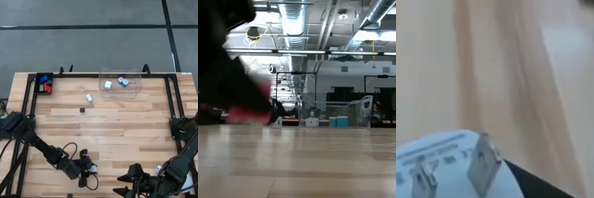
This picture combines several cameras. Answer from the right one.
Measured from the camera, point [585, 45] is 24.4 cm away.
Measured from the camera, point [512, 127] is 18.1 cm away.
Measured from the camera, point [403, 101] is 16.5 cm away.
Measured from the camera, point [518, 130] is 18.1 cm away.
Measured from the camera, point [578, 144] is 19.1 cm away.
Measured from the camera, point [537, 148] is 17.9 cm away.
